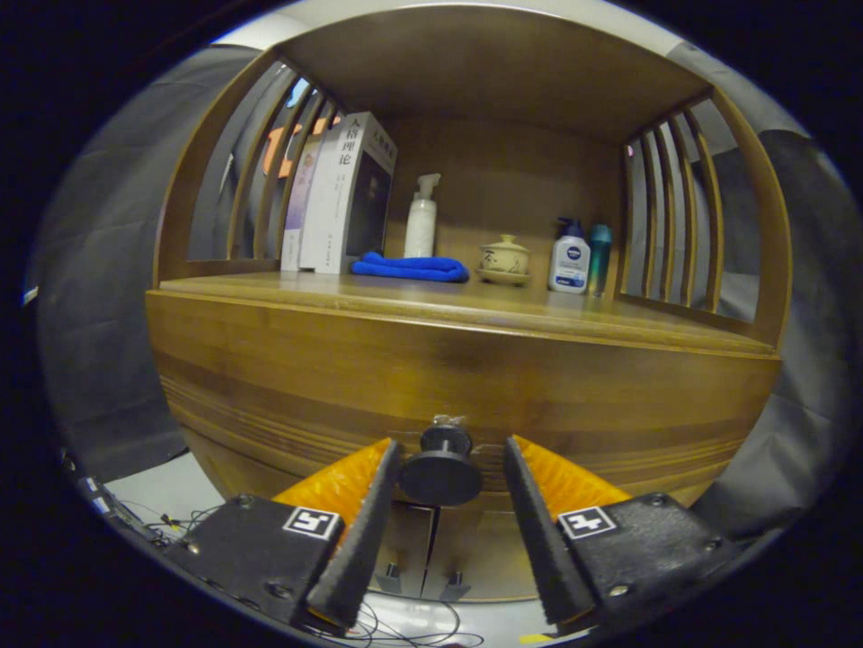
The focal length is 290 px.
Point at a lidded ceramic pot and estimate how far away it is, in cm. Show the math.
Pixel: (504, 259)
Endpoints: (480, 256), (528, 262)
Size in pixels = sqrt((528 - 480)^2 + (262 - 256)^2) = 48 px
Actual size ≈ 6.9 cm
Distance from the camera = focal length * actual size / size in pixels = 290 * 6.9 / 48 = 41.7 cm
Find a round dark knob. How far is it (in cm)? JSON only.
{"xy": [441, 470], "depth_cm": 11.0}
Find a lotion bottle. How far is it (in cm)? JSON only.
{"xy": [569, 257], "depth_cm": 42.1}
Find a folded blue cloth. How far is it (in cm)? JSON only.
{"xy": [411, 267], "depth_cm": 33.3}
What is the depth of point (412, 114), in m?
0.393
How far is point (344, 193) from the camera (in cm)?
29.9
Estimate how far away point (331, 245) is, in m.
0.316
